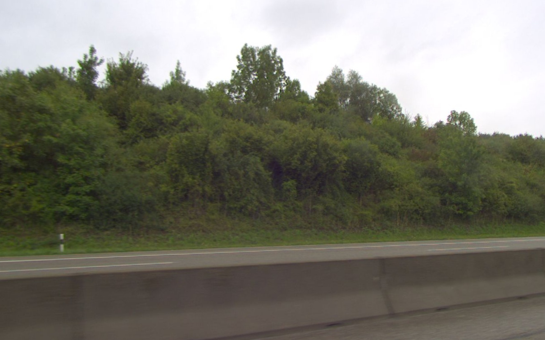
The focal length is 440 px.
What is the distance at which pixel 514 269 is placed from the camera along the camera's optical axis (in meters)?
7.71

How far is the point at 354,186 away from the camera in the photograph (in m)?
38.8

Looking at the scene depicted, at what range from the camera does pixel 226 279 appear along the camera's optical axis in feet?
16.6

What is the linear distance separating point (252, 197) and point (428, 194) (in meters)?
17.0

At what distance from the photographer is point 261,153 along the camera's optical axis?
3428 cm

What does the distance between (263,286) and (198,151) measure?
25.8 meters

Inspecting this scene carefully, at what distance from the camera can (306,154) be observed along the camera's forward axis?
34132 mm

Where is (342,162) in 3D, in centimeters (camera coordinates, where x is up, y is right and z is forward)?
(54, 556, 3579)

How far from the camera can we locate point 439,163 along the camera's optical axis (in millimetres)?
41173

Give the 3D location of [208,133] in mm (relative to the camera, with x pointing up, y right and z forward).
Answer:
(2428, -4437, 30888)

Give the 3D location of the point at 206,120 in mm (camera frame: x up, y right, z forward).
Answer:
(3850, -5404, 36555)

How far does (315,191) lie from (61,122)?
64.2ft

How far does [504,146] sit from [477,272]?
214 feet

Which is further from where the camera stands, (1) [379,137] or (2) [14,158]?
(1) [379,137]

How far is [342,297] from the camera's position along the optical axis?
5.78 m

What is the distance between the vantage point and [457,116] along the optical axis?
77.2 m

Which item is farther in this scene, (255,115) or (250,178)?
(255,115)

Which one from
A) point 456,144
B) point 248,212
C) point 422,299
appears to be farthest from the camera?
point 456,144

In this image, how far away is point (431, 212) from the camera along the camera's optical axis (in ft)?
133

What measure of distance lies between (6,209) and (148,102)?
1597 centimetres

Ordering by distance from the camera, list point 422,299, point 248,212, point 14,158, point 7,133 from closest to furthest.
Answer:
point 422,299 → point 14,158 → point 7,133 → point 248,212

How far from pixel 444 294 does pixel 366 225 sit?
28.8 m
